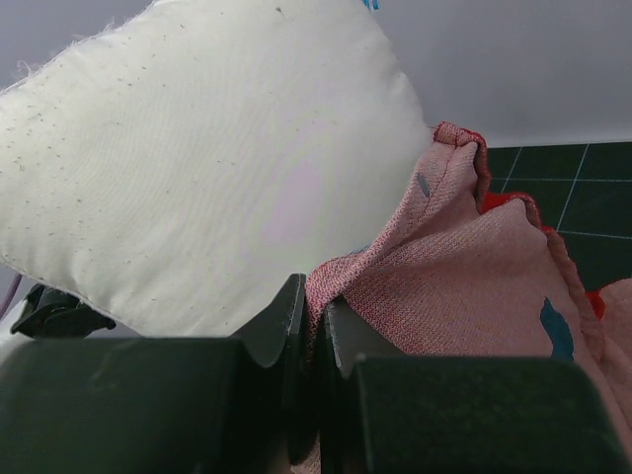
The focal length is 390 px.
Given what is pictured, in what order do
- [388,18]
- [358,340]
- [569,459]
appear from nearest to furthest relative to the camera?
[569,459]
[358,340]
[388,18]

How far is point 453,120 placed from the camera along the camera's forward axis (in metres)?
0.795

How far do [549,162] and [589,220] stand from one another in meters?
0.150

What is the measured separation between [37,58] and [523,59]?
2.806 feet

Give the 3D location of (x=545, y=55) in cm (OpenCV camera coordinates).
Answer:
(35.7, -28.3, 59.8)

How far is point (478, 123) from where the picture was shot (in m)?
0.770

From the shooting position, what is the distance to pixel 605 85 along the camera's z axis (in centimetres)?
58.9

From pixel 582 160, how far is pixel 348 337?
2.411ft

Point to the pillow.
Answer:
(217,148)

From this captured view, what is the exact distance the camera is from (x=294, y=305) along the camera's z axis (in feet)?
0.348

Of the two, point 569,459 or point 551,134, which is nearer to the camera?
point 569,459

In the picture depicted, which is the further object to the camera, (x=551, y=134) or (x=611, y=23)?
(x=551, y=134)

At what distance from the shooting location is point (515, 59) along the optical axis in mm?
625

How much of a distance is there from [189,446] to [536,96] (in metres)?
0.783

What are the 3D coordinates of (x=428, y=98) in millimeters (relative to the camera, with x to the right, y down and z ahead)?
(224, -280, 780)

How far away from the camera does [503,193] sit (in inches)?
27.48

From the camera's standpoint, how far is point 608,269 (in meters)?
0.526

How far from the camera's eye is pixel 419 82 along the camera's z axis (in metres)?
0.760
